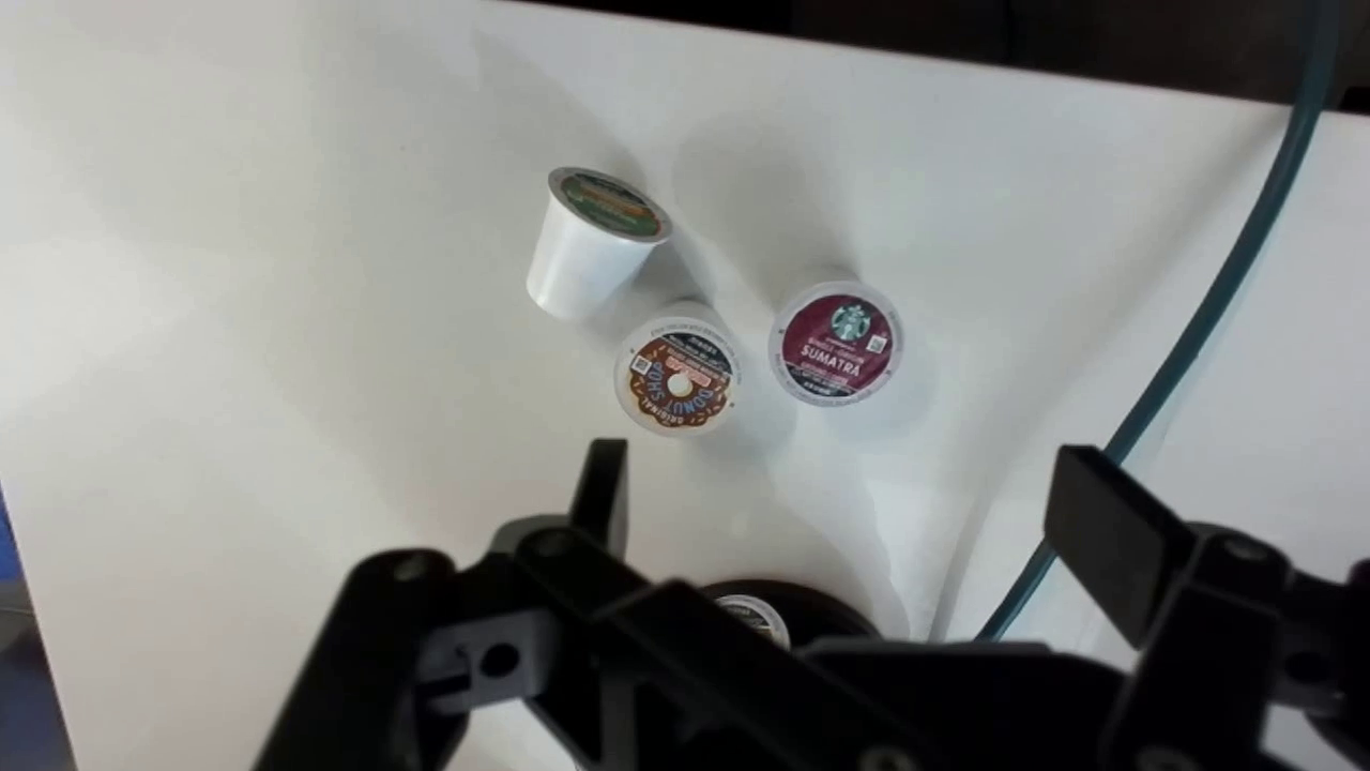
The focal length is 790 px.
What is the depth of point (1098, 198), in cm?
30.7
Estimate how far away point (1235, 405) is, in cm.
33.9
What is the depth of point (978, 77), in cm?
29.1
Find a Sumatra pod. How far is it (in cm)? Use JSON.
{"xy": [837, 344], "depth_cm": 29.4}
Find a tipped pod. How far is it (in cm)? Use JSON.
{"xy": [592, 250], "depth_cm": 28.1}
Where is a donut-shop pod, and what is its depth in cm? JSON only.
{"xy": [678, 378], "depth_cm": 30.0}
